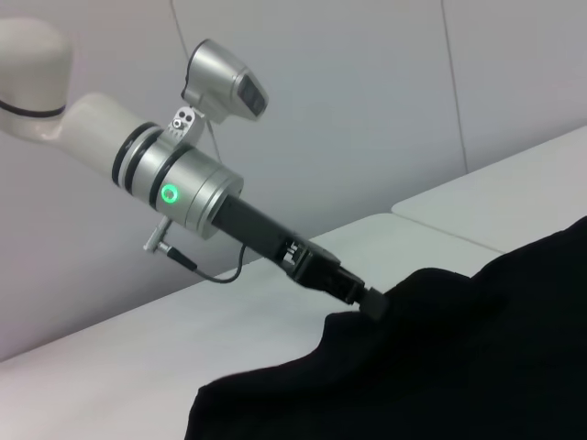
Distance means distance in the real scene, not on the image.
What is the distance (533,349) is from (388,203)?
1.601 feet

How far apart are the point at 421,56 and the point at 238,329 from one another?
0.507 m

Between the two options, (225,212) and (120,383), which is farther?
(120,383)

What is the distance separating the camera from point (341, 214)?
2.899 ft

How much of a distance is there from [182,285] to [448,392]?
49.7cm

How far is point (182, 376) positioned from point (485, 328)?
288 millimetres

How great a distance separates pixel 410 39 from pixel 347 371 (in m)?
0.562

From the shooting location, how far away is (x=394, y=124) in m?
0.867

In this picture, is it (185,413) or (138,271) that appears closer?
(185,413)

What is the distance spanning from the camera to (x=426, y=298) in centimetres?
49.2

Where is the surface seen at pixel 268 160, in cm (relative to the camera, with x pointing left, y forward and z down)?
(4.6, 82.7, -9.1)

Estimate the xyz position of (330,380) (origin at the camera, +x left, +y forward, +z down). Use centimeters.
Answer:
(-2.5, 44.8, 12.8)

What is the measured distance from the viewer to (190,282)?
82.6cm

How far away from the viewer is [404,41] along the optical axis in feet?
2.730

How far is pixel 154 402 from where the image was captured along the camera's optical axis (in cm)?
51.6

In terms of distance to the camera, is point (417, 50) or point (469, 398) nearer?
point (469, 398)

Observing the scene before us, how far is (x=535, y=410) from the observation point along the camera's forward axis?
0.376 metres

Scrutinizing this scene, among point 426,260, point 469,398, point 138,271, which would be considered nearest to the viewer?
point 469,398

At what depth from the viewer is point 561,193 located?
0.714 meters

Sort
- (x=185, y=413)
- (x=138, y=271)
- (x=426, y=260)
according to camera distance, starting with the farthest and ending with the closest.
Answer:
1. (x=138, y=271)
2. (x=426, y=260)
3. (x=185, y=413)

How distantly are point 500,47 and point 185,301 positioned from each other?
2.020 feet

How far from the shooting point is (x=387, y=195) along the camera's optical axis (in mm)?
899

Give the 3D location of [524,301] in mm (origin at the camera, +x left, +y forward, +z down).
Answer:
(-201, 500, 71)
